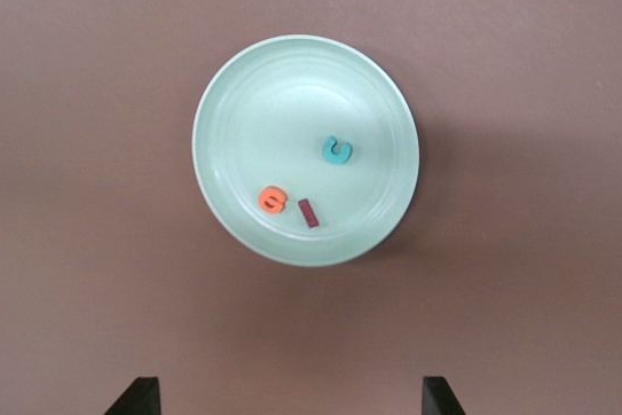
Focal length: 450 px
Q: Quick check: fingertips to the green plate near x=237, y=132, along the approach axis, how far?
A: about 0.241 m
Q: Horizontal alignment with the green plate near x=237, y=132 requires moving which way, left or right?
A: left
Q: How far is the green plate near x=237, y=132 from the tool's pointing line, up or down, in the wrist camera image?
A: up by 0.118 m
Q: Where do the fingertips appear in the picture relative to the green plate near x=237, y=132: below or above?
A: below
